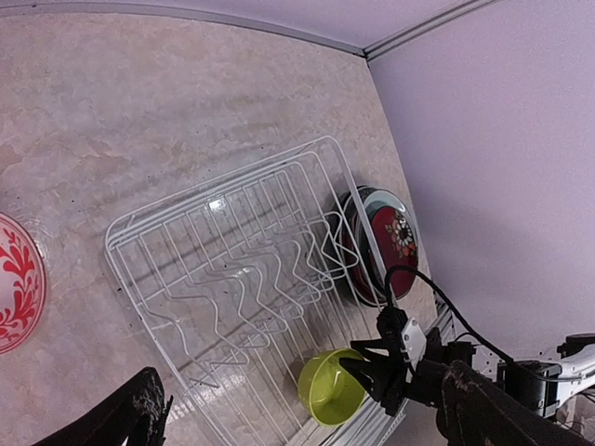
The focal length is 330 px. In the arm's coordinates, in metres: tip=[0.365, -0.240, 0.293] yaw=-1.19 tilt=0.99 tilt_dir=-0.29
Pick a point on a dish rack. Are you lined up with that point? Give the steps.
Dish rack: pixel (230, 269)
Spot straight below the gripper: (116, 327)
Error right in the picture ≈ 0.141 m
Error up in the picture ≈ 0.074 m
Picture right, in the arm's axes = (cos(yaw), sin(yaw)) = (cos(-1.19), sin(-1.19)) = (0.372, -0.928)
Picture up, in the arm's axes = (-sin(yaw), cos(yaw)) = (0.928, 0.372)
Move = error right × picture right + error up × picture up = 0.141 × (0.372, -0.928) + 0.074 × (0.928, 0.372) = (0.121, -0.103) m
Goal = tip + move = (0.365, -0.240) + (0.121, -0.103) = (0.486, -0.343) m
Distance to move = √(0.121² + (-0.103)²) = 0.159 m
Lined up (within 0.02 m)? 0.159 ≥ 0.02, so no
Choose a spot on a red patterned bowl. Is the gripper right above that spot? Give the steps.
Red patterned bowl: pixel (21, 264)
Spot straight below the gripper: (116, 327)
Error right in the picture ≈ -0.102 m
Error up in the picture ≈ 0.051 m
Picture right, in the arm's axes = (cos(yaw), sin(yaw)) = (cos(-1.19), sin(-1.19)) = (0.372, -0.928)
Picture up, in the arm's axes = (-sin(yaw), cos(yaw)) = (0.928, 0.372)
Move = error right × picture right + error up × picture up = -0.102 × (0.372, -0.928) + 0.051 × (0.928, 0.372) = (0.009, 0.114) m
Goal = tip + move = (0.365, -0.240) + (0.009, 0.114) = (0.374, -0.126) m
Distance to move = √(0.009² + 0.114²) = 0.114 m
Lined up (within 0.02 m)? 0.114 ≥ 0.02, so no
